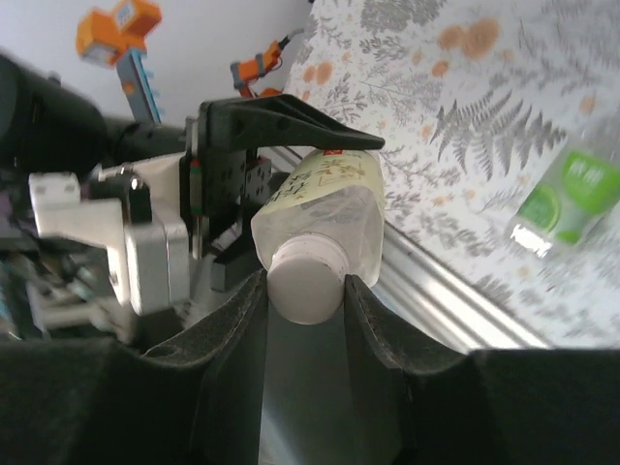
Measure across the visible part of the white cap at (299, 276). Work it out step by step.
True size ≈ 2.7 cm
Edge pixels: (268, 270), (343, 285)
Apparent size = √((343 - 268)² + (285 - 270)²) = 76 px
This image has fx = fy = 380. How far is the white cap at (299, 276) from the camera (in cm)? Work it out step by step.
Distance = focal length × true size / apparent size = 380 × 2.7 / 76 = 13.5 cm
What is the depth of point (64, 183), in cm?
14.0
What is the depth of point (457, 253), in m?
0.465
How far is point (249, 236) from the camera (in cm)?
24.6
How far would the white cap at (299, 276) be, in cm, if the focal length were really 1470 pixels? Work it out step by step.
Distance = focal length × true size / apparent size = 1470 × 2.7 / 76 = 52.2 cm
